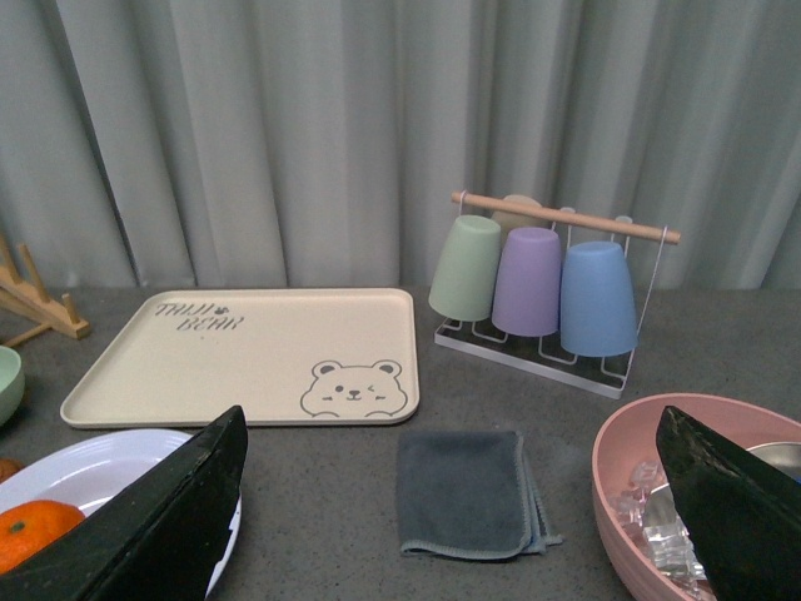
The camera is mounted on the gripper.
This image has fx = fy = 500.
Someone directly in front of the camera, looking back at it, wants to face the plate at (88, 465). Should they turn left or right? right
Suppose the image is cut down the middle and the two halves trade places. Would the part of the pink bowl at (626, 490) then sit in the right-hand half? no
